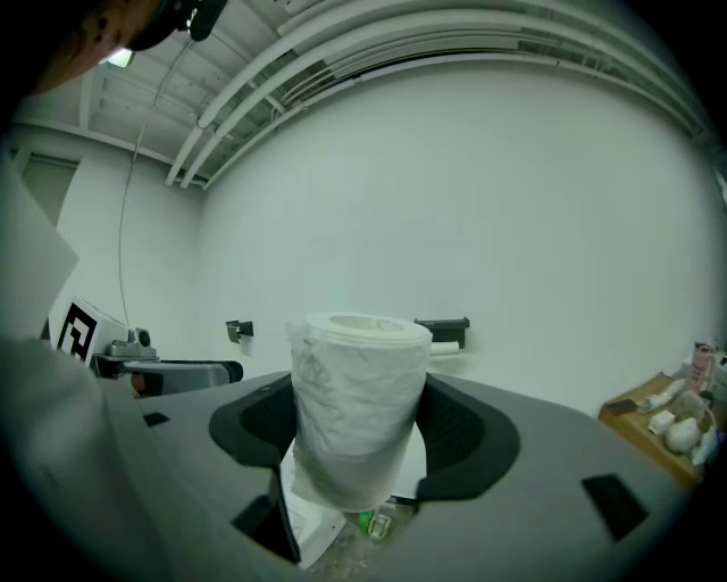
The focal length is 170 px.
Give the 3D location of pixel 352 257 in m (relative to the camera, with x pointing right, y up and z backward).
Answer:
(-0.043, 0.128, -0.746)

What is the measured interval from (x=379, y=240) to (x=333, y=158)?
586mm

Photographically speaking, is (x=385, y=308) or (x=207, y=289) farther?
(x=207, y=289)

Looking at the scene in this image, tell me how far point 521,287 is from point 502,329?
0.554 ft

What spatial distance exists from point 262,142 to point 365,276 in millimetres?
1623

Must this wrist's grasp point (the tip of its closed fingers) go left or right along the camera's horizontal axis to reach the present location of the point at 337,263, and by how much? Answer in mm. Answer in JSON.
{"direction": "left", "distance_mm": 105}

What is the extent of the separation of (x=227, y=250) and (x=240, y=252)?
9.26 inches

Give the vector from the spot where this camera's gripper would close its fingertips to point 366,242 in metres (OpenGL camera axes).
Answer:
(0.024, 0.242, -0.618)

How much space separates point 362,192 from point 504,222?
0.613 meters

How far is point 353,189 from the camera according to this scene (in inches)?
29.96

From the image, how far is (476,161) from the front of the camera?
1.809 ft

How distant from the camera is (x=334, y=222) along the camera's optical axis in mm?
792

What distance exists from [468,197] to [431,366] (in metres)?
0.680

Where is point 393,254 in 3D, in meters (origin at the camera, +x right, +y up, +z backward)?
(0.126, 0.131, -0.677)

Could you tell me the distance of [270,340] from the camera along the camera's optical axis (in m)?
0.937

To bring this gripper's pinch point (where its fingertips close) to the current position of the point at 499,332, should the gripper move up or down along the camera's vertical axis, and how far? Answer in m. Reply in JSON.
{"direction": "down", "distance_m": 0.114}

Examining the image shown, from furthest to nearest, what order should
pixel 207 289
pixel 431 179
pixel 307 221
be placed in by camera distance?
pixel 207 289 > pixel 307 221 > pixel 431 179

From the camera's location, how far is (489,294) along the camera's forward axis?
21.12 inches

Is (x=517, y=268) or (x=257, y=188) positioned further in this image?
(x=257, y=188)

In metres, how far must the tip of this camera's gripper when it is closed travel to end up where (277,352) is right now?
1.003

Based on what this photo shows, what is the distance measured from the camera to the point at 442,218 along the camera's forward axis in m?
0.608

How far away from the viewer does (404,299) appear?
0.652 meters

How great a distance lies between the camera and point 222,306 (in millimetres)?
1210

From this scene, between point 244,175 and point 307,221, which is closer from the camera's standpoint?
point 307,221

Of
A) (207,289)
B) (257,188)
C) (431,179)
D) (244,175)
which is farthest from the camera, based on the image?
(207,289)

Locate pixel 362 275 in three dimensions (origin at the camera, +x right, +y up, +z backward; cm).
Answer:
(0.2, 4.6, -72.4)

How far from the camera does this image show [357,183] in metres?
0.756
